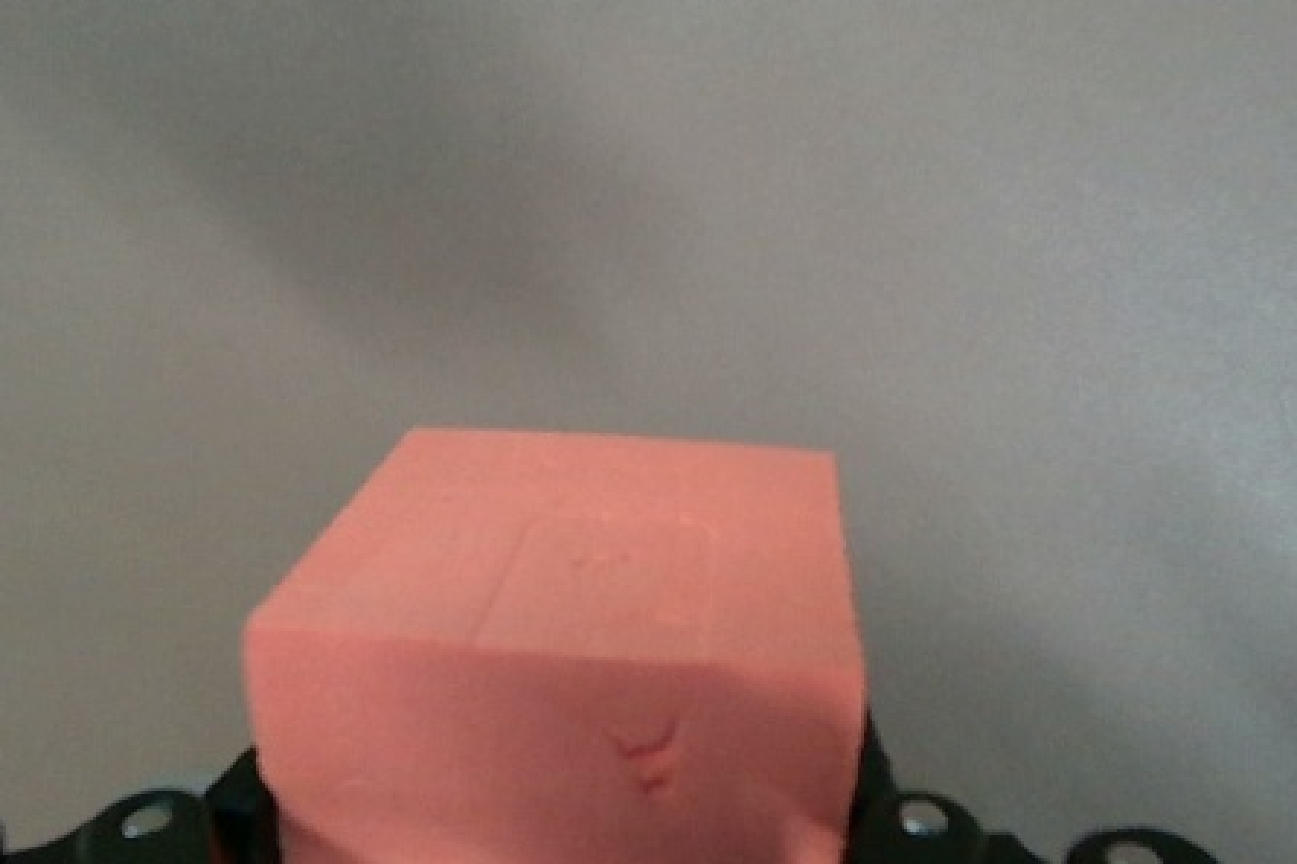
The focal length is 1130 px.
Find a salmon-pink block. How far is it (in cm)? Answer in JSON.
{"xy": [556, 676], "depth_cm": 10.9}
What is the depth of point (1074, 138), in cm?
29.7
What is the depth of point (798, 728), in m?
0.109
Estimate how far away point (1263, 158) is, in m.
0.292
